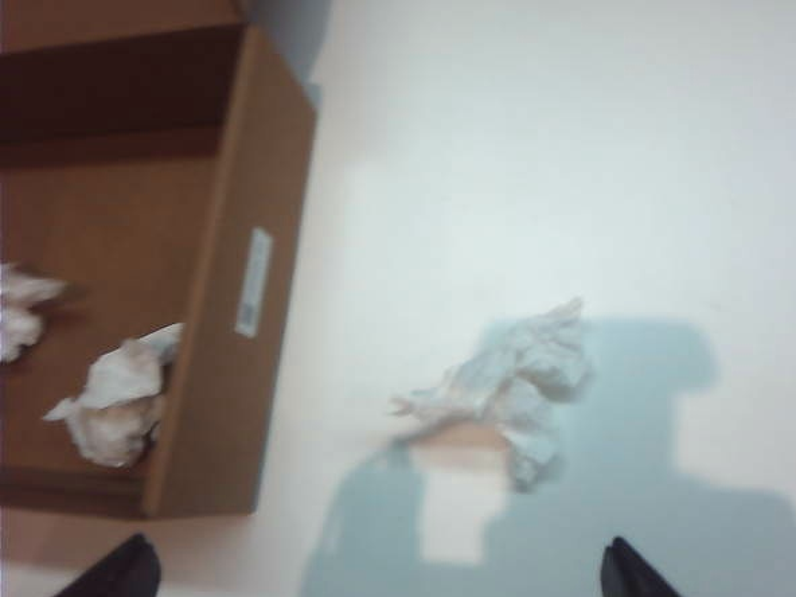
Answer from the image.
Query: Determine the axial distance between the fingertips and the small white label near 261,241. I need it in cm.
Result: 16
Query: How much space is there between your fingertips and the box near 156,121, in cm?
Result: 28
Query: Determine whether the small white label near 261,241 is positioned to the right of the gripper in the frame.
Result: no
